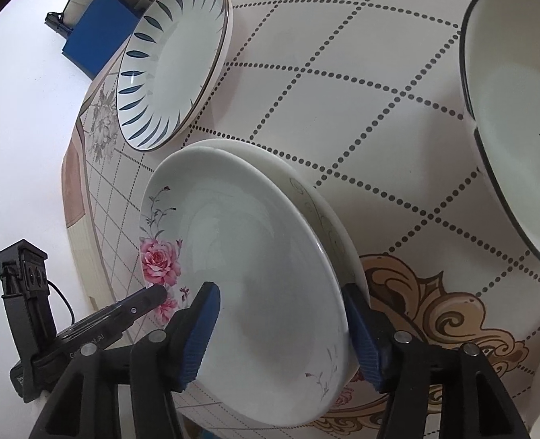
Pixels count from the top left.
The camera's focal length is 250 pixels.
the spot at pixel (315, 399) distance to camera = 11.5 centimeters
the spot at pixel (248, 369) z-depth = 16.7 centimeters
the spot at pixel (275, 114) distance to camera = 15.0 centimeters
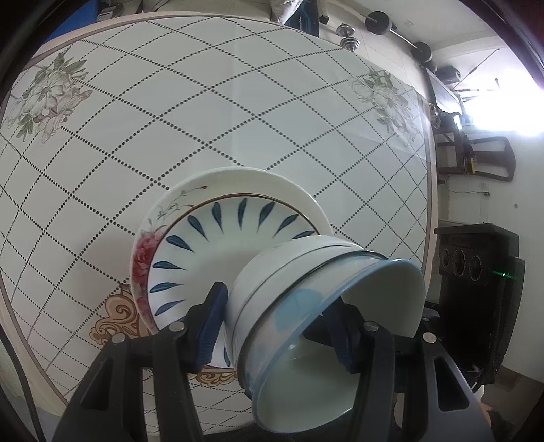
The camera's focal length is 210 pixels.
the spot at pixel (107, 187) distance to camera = 15.6 centimeters
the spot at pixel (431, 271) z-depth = 39.5 centimeters
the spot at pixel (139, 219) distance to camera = 17.4 centimeters
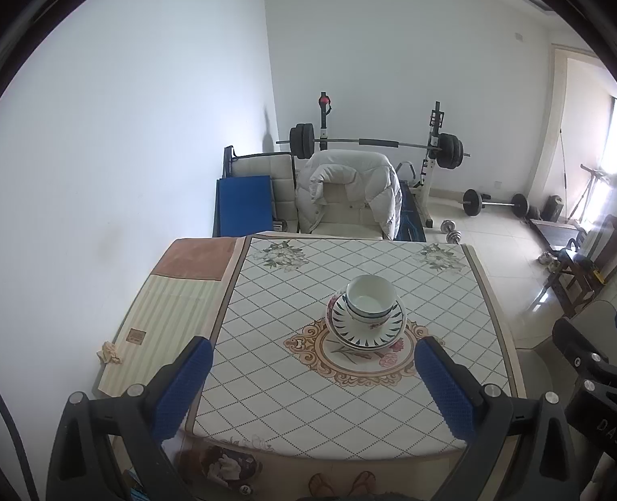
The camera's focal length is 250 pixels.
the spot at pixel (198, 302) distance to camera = 68.8 centimeters
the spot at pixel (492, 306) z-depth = 58.7 centimeters
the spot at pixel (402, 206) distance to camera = 195.1 centimeters
